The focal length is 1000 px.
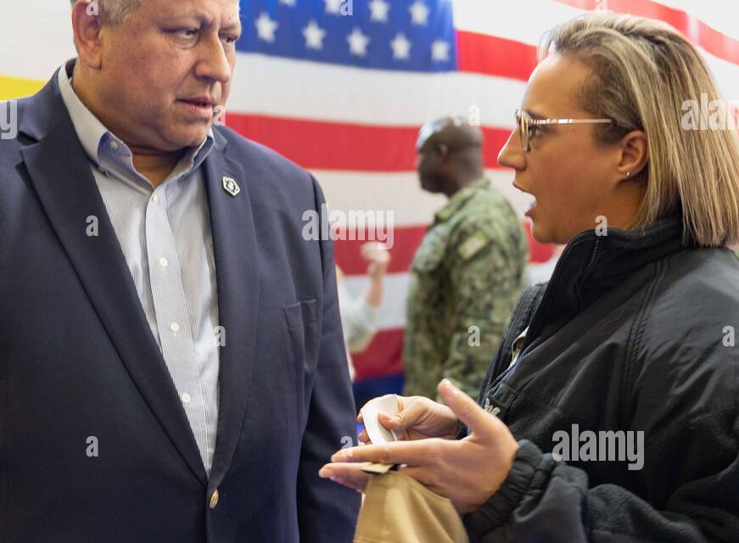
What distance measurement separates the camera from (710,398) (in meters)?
1.20

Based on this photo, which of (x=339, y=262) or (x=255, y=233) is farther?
(x=339, y=262)

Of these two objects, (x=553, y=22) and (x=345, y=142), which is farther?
(x=553, y=22)

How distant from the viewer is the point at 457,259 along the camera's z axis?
12.5ft

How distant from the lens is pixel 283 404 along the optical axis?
165cm

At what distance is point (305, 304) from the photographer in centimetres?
175

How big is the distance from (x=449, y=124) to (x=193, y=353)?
2.85 meters

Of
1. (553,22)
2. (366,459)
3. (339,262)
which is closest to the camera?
(366,459)

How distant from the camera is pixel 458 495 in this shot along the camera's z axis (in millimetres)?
1244

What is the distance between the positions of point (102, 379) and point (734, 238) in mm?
939

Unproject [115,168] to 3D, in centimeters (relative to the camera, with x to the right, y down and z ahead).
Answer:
(-42, -17, 164)

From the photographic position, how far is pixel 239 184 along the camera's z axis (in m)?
1.75

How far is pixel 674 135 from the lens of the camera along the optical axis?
4.68ft

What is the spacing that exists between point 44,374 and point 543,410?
72 cm

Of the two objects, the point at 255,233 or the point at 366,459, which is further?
the point at 255,233

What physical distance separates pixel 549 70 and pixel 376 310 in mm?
3346

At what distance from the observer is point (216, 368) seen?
160 centimetres

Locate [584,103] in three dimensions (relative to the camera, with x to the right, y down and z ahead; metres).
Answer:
(0.32, -0.25, 1.48)

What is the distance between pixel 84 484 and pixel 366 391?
3683mm

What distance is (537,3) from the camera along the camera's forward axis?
6.07 meters

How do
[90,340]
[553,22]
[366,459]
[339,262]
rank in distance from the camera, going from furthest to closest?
[553,22] → [339,262] → [90,340] → [366,459]

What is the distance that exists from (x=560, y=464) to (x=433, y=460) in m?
0.16

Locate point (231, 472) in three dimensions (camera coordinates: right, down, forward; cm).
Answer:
(-21, 31, 155)
